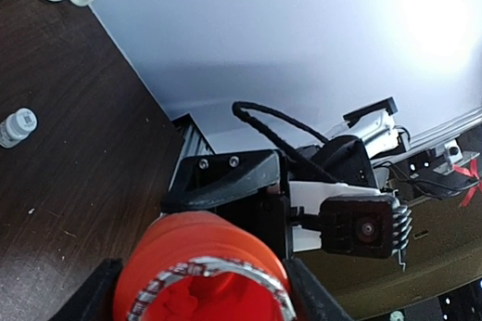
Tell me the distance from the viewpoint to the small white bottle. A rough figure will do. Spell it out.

Twenty-eight centimetres.

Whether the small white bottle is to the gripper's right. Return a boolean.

False

